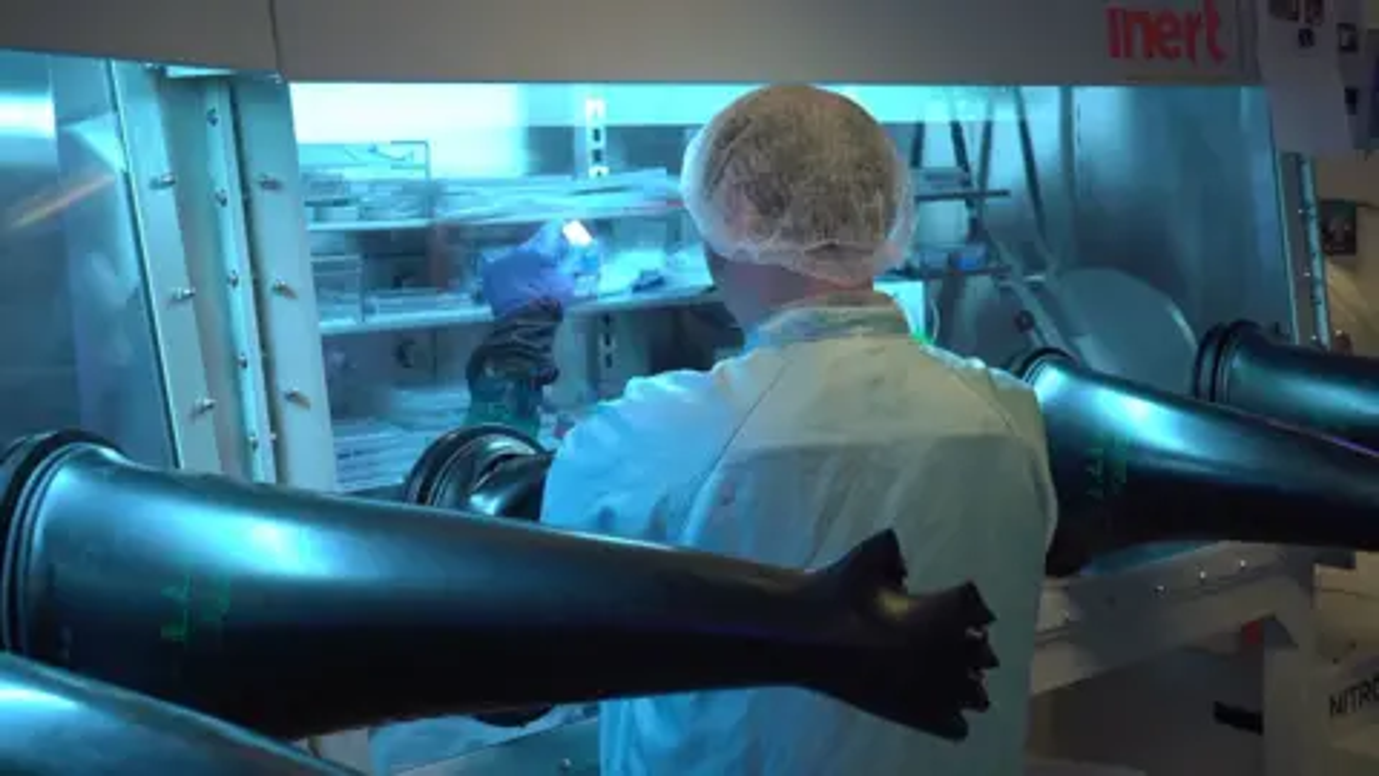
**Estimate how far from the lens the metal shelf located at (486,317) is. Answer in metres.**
3.27 m

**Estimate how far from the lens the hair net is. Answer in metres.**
2.52 m

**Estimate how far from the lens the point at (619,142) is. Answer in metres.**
3.44 m

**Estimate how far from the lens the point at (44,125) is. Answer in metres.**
2.47 m

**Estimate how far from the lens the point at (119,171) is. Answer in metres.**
2.44 m

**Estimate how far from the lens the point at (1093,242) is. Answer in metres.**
4.03 m

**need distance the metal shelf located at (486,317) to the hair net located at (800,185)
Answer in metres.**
0.87 m

